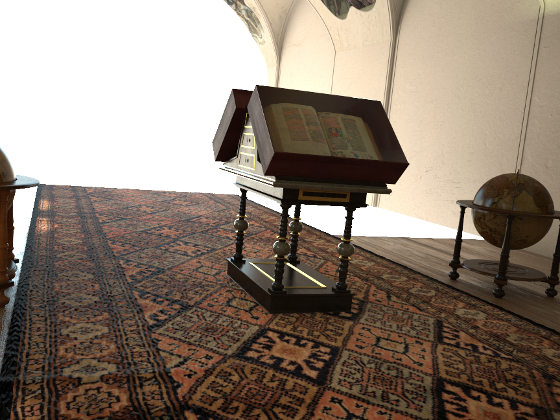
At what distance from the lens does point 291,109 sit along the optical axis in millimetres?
4885

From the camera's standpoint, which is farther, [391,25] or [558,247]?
[391,25]

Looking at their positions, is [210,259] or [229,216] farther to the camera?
[229,216]

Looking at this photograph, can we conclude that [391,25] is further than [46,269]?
Yes

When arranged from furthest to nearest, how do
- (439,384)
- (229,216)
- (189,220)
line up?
(229,216), (189,220), (439,384)

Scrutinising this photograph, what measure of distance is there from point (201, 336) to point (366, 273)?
3.12 m

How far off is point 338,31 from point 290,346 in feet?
45.6

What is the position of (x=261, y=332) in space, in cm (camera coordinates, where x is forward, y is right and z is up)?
(449, -14, -96)

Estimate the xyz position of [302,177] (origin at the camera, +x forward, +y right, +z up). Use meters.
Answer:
(4.75, 0.18, 0.26)

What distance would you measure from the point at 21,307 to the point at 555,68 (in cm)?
892

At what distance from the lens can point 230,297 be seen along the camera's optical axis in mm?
5360

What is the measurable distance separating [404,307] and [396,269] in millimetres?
1727

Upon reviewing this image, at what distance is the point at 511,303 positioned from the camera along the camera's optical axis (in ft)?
20.6

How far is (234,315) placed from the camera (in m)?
4.84

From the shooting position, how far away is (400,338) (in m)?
4.68

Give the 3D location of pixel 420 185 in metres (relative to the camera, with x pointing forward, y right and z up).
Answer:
(13.09, 3.19, 0.55)

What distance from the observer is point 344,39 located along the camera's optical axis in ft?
53.8

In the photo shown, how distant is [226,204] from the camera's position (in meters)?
12.1

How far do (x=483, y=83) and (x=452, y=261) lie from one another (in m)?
5.54

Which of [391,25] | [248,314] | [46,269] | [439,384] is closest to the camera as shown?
[439,384]

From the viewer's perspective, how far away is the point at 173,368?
12.0 ft

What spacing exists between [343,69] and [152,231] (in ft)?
33.2

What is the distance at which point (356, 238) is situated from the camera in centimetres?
959
